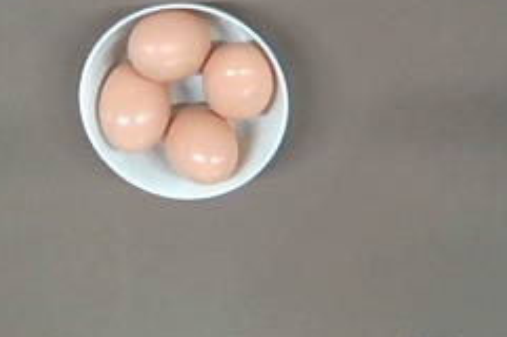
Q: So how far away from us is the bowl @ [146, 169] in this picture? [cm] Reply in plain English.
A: The depth of the bowl @ [146, 169] is 48.4 cm.
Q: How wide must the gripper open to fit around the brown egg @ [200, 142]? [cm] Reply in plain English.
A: The estimated width of the brown egg @ [200, 142] is 4.0 cm.
